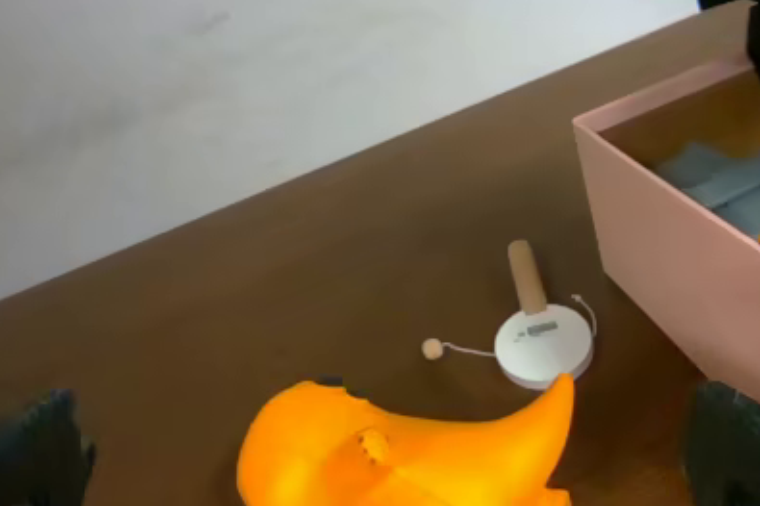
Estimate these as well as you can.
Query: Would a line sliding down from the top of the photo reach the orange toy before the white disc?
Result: No.
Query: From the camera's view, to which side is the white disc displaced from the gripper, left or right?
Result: Right.
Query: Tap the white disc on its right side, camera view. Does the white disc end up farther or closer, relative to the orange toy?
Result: Closer.
